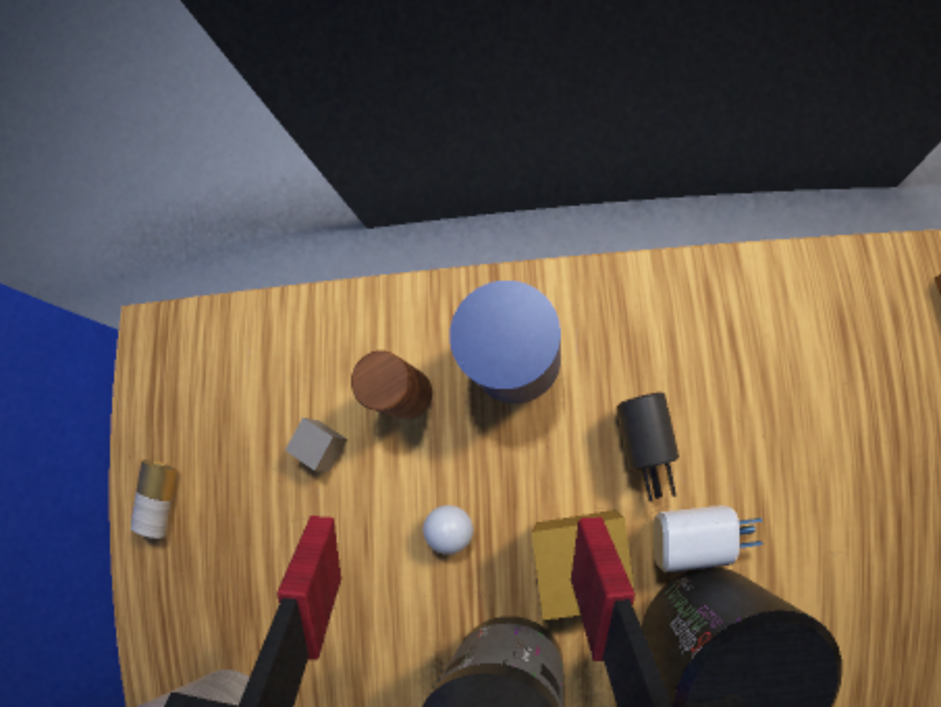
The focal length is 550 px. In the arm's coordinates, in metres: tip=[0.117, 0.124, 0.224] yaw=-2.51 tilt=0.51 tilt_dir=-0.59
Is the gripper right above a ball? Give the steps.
Ball: pixel (447, 529)
Spot straight below the gripper: (514, 504)
Gap right in the picture ~ -0.033 m
Gap up in the picture ~ -0.012 m
Picture right, in the arm's axes = (cos(yaw), sin(yaw)) = (cos(-2.51), sin(-2.51)) = (-0.807, -0.590)
Picture up, in the arm's axes = (-sin(yaw), cos(yaw)) = (0.590, -0.807)
Move = gap right * picture right + gap up * picture up = -0.033 * (-0.807, -0.590) + (-0.012) * (0.590, -0.807) = (0.020, 0.029) m
Target = tip + move = (0.117, 0.124) + (0.020, 0.029) = (0.137, 0.153) m
Length of the move = sqrt(0.020**2 + 0.029**2) = 0.035 m
Lined up (within 0.02 m)? 0.035 >= 0.02, so no
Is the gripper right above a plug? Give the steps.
Plug: pixel (649, 439)
Spot straight below the gripper: (514, 504)
Gap right in the picture ~ 0.071 m
Gap up in the picture ~ 0.033 m
Picture right, in the arm's axes = (cos(yaw), sin(yaw)) = (cos(-2.51), sin(-2.51)) = (-0.807, -0.590)
Picture up, in the arm's axes = (-sin(yaw), cos(yaw)) = (0.590, -0.807)
Move = gap right * picture right + gap up * picture up = 0.071 * (-0.807, -0.590) + 0.033 * (0.590, -0.807) = (-0.038, -0.069) m
Target = tip + move = (0.117, 0.124) + (-0.038, -0.069) = (0.079, 0.055) m
Length of the move = sqrt((-0.038)**2 + (-0.069)**2) = 0.079 m
Lined up (within 0.02 m)? 0.079 >= 0.02, so no
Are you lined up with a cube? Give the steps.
Cube: pixel (559, 560)
Spot straight below the gripper: (514, 504)
Gap right in the picture ~ 0.025 m
Gap up in the picture ~ -0.025 m
Picture right, in the arm's axes = (cos(yaw), sin(yaw)) = (cos(-2.51), sin(-2.51)) = (-0.807, -0.590)
Picture up, in the arm's axes = (-sin(yaw), cos(yaw)) = (0.590, -0.807)
Move = gap right * picture right + gap up * picture up = 0.025 * (-0.807, -0.590) + (-0.025) * (0.590, -0.807) = (-0.035, 0.005) m
Target = tip + move = (0.117, 0.124) + (-0.035, 0.005) = (0.082, 0.129) m
Length of the move = sqrt((-0.035)**2 + 0.005**2) = 0.035 m
Lined up (within 0.02 m)? 0.035 >= 0.02, so no
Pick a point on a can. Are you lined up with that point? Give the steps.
Can: pixel (738, 643)
Spot straight below the gripper: (514, 504)
Gap right in the picture ~ 0.095 m
Gap up in the picture ~ -0.051 m
Picture right, in the arm's axes = (cos(yaw), sin(yaw)) = (cos(-2.51), sin(-2.51)) = (-0.807, -0.590)
Picture up, in the arm's axes = (-sin(yaw), cos(yaw)) = (0.590, -0.807)
Move = gap right * picture right + gap up * picture up = 0.095 * (-0.807, -0.590) + (-0.051) * (0.590, -0.807) = (-0.107, -0.015) m
Target = tip + move = (0.117, 0.124) + (-0.107, -0.015) = (0.010, 0.109) m
Length of the move = sqrt((-0.107)**2 + (-0.015)**2) = 0.108 m
Lined up (within 0.02 m)? 0.108 >= 0.02, so no
